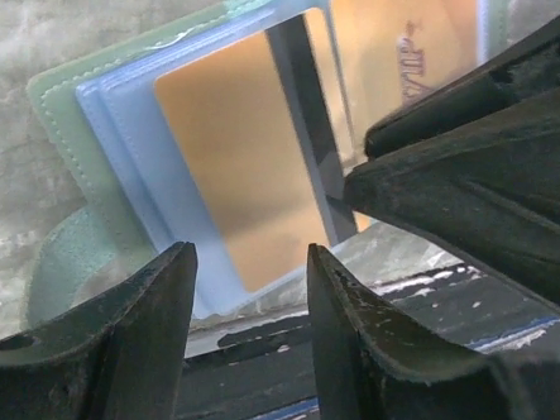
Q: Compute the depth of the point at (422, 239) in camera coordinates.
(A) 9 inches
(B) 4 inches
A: (A) 9 inches
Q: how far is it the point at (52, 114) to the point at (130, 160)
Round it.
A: 1 inch.
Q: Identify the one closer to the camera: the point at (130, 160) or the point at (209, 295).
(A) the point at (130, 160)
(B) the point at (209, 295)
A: (A) the point at (130, 160)
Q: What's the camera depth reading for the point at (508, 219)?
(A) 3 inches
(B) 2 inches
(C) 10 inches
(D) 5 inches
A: (D) 5 inches
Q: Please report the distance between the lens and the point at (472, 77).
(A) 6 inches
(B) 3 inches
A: (A) 6 inches
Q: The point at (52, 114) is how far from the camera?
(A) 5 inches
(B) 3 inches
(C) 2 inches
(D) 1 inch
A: (A) 5 inches
